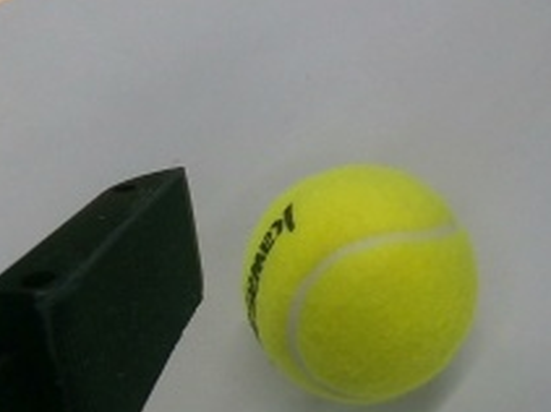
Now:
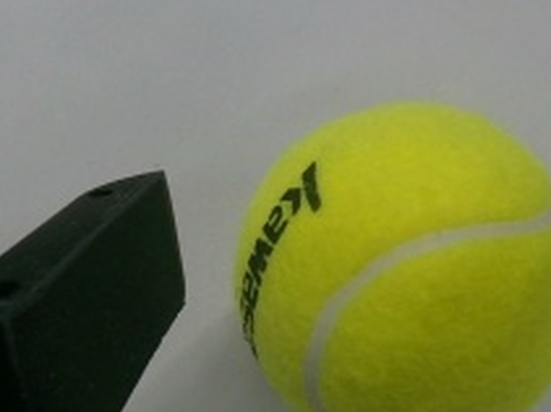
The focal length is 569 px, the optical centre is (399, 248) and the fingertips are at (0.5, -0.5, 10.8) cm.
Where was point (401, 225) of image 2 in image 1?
[343, 235]
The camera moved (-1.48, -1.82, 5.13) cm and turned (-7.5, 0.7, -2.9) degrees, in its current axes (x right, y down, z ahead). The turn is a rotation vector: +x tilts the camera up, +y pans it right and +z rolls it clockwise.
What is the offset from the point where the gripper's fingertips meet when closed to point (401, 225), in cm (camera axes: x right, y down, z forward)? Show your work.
Same point in image 1: (343, 235)
Lens distortion: small
With the camera's turn undone = (343, 235) rotated by (7.5, -0.7, 2.9) degrees = (338, 157)
Shift in y = 157 - 225 = -68 px
Pixels from centre = 157 - 248 = -91 px
Depth = (focal length · move down - pixels from centre · move ahead) / shift = (569 · (-1.82) - (-91) · 5.13) / (-68) = (-1035.58 - (-466.83)) / (-68) = -568.75 / (-68) = 8.4 cm
Right of the camera = (x - centre x) · depth / focal length = (401 - 399) · 8.4 / 569 = 0.0 cm
Down from the camera = (y - centre y) · depth / focal length = (225 - 248) · 8.4 / 569 = -0.3 cm
From the fingertips = (right, down, depth) - fingertips = (0.0, -0.3, 8.4) - (0.5, -0.5, 10.8) = (-0.5, 0.2, -2.4) cm
Would the fingertips close on that exact spot? yes
